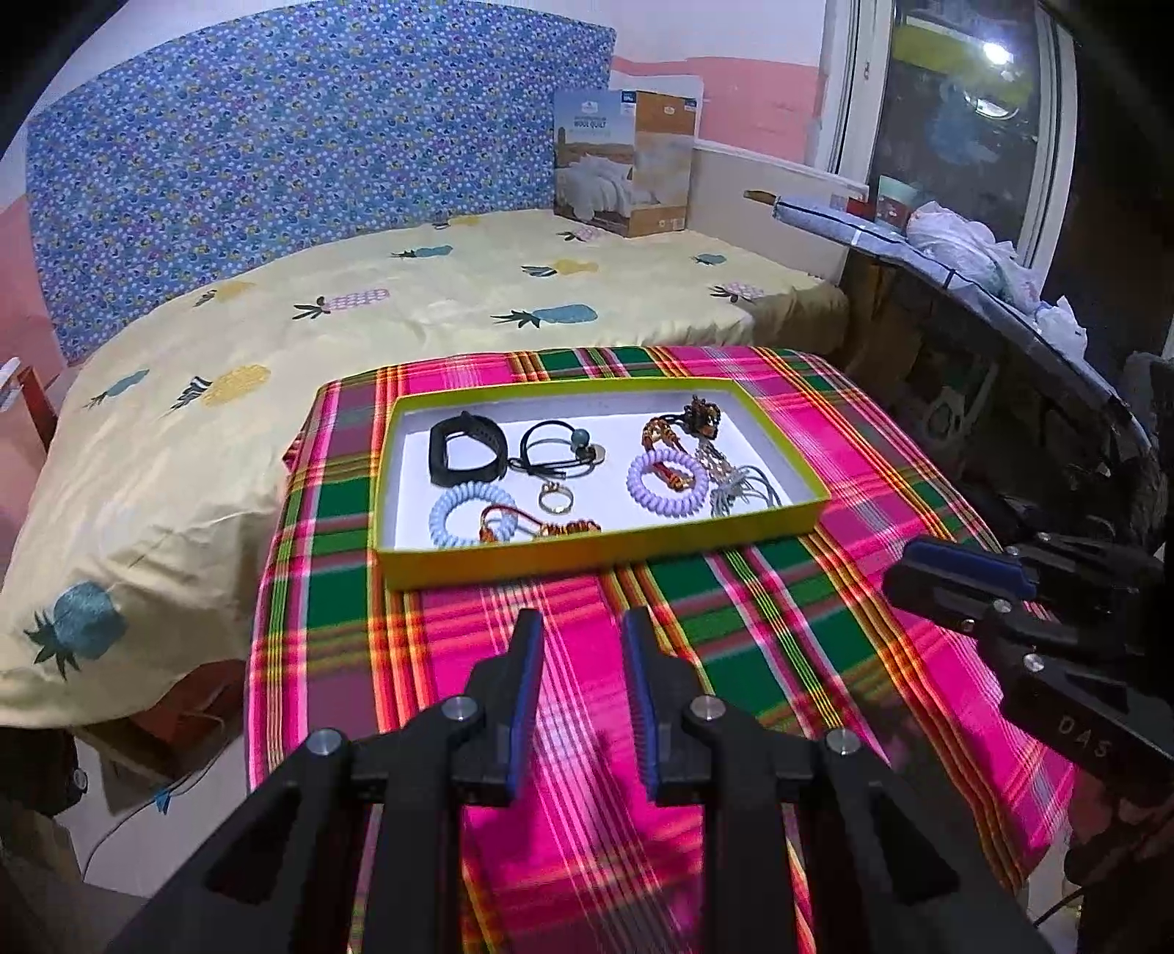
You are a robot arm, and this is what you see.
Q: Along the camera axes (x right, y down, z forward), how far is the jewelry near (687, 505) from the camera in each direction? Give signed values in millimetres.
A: (70, 1, 290)
